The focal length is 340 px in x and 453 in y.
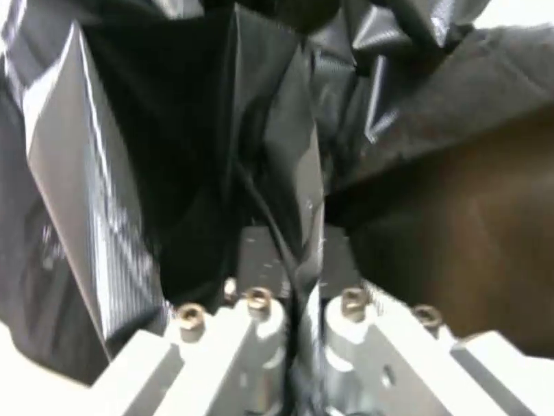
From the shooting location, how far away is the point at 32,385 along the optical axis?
214mm

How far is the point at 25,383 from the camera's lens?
0.695 ft

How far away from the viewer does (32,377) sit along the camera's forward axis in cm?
21.4

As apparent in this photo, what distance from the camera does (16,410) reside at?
209 millimetres
